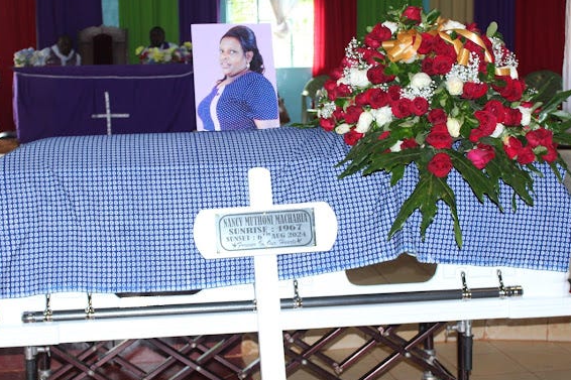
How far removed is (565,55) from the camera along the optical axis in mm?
13026

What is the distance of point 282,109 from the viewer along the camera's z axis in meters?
11.2

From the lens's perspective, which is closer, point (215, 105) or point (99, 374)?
point (99, 374)

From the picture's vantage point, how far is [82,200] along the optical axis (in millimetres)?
2770

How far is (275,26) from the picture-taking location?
12.9 meters

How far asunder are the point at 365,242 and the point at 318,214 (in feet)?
2.49

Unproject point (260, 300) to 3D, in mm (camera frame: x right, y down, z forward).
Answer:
(-57, 256, 2166)

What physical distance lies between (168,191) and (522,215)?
3.58ft

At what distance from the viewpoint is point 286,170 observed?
285 cm

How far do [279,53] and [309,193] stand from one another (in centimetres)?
1036

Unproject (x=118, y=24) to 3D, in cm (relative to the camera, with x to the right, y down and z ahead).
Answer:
(-226, -224, 1271)

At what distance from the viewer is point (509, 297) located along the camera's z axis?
300cm

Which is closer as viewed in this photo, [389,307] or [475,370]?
[389,307]

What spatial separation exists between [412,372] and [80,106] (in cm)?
394

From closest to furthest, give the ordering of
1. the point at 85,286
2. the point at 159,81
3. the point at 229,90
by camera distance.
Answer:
the point at 85,286, the point at 229,90, the point at 159,81

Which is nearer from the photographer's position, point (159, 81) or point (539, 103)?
point (539, 103)

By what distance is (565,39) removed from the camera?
42.5 ft

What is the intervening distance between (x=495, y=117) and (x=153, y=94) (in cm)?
485

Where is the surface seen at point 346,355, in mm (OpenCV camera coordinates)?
(292, 791, 4506)

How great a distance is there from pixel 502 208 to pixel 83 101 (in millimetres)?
4900

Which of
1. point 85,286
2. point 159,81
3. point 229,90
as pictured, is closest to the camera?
point 85,286

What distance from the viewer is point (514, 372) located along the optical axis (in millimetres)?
4225

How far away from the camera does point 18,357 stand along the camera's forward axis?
430 cm
